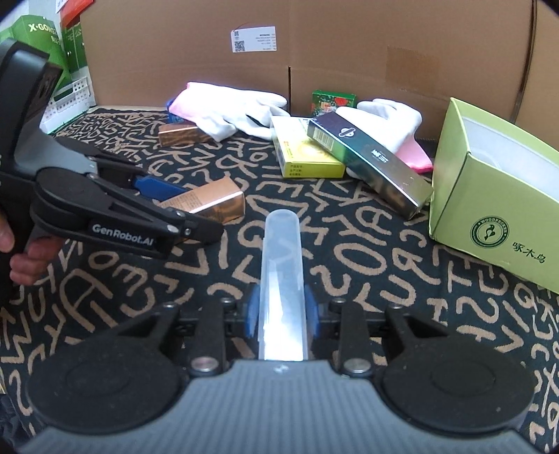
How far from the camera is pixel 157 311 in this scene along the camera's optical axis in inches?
3.18

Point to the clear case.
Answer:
(282, 279)

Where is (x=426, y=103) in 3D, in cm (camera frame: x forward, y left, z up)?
(27.9, -19.3, 16.4)

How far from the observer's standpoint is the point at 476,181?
0.466 ft

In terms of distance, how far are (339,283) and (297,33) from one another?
32.8cm

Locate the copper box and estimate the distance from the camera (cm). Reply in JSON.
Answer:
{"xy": [213, 204], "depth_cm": 19.6}

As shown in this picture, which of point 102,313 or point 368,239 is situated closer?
point 102,313

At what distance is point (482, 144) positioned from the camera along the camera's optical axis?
0.762 ft

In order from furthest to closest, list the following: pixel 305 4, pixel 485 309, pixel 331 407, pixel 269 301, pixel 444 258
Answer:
1. pixel 305 4
2. pixel 444 258
3. pixel 485 309
4. pixel 269 301
5. pixel 331 407

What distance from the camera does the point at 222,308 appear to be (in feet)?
0.291

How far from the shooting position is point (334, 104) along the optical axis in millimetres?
321

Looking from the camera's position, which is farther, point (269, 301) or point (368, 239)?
point (368, 239)

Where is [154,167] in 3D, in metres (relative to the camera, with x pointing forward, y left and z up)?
(0.284, 0.155, 0.072)

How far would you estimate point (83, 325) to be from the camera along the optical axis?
0.440 feet

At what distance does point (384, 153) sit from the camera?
237 millimetres

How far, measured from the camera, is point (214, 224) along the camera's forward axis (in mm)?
184

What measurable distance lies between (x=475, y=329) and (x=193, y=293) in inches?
7.97

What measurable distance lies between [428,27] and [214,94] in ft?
0.985

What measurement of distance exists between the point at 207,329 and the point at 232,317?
1.7 cm
